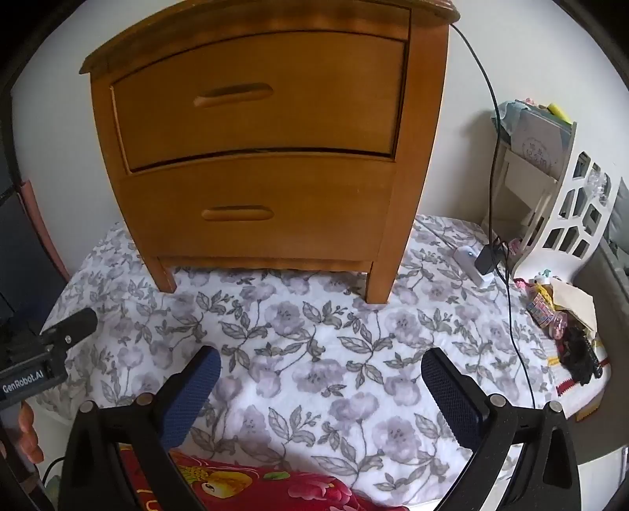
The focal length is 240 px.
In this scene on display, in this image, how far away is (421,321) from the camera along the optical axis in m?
0.409

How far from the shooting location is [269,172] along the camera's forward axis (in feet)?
0.846

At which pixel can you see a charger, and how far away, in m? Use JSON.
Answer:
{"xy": [486, 258], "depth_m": 0.444}

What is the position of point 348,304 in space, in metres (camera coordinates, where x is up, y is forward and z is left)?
(-0.052, 0.435, -0.052)

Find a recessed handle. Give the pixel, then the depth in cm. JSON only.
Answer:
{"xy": [238, 213], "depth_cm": 29.6}

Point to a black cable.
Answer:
(495,157)

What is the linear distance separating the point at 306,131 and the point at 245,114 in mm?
76

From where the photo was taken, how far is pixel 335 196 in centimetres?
28.1

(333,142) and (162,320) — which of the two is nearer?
(333,142)

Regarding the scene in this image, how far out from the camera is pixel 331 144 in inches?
10.03

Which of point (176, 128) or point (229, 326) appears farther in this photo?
point (229, 326)

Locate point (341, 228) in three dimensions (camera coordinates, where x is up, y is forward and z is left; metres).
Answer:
(0.062, 0.315, -0.029)

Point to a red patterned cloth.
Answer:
(243, 488)

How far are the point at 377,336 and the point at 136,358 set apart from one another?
1.422ft

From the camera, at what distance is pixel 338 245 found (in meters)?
0.334

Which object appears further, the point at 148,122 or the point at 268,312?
the point at 268,312

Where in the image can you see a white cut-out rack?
(559, 204)

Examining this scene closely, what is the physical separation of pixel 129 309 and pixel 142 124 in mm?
367

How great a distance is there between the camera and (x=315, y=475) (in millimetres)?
188

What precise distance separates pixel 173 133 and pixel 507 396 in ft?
2.183

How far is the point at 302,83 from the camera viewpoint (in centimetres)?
20.1

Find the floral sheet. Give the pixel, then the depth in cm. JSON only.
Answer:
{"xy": [315, 333], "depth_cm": 38.6}

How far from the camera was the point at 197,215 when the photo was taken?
0.294m
